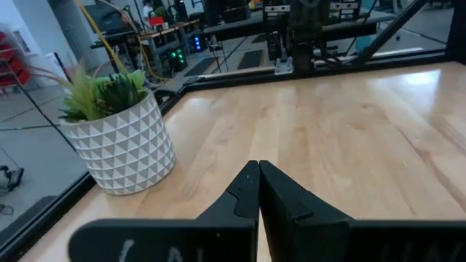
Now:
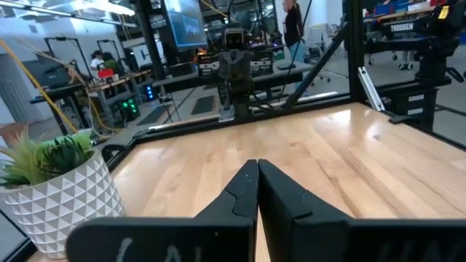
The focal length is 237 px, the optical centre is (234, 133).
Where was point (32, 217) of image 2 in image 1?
[90, 153]
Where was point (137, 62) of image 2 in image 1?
[186, 11]
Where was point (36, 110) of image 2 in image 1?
[95, 56]
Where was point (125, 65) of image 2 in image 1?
[175, 14]
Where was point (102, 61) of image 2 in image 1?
[152, 8]
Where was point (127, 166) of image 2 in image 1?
[176, 113]
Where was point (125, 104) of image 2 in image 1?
[174, 54]
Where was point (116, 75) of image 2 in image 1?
[166, 23]
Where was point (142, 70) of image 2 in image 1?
[191, 19]
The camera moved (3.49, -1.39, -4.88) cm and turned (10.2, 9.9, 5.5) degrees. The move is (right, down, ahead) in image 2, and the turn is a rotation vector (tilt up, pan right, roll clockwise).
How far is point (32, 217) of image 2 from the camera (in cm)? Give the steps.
Same point in image 1: (90, 153)
Lens distortion: small
With the camera's turn undone = (90, 153) rotated by (-10.2, -9.9, -5.5) degrees = (24, 221)
Shift in x = 24 - 32 = -8 px, too small to triangulate
Depth ≈ 31.4 cm
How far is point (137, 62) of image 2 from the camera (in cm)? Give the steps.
Same point in image 1: (186, 11)
Lens distortion: small
With the camera's turn undone = (186, 11) rotated by (-10.2, -9.9, -5.5) degrees = (137, 62)
Shift in x = 137 - 137 = 0 px, too small to triangulate
Depth ≈ 544.7 cm
